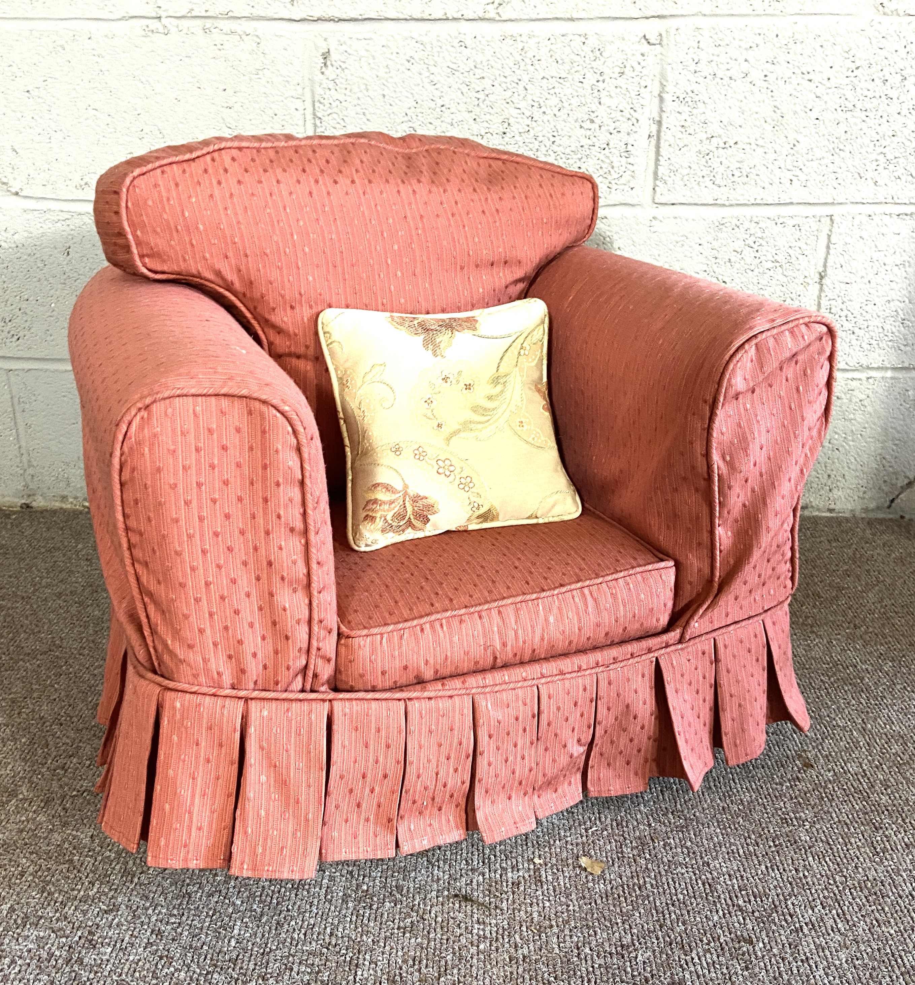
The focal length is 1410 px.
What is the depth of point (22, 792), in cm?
145.2
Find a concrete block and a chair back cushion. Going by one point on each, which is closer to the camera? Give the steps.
Concrete block: at (501, 92), depth ~ 182.8 cm
Chair back cushion: at (339, 231), depth ~ 150.8 cm
Compare the depths: 150.8 < 182.8
Answer: chair back cushion
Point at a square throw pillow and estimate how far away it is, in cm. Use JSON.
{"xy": [444, 421], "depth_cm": 145.1}
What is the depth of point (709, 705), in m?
1.443
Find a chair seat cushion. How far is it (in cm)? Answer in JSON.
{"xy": [490, 598], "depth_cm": 133.0}
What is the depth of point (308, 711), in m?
1.274
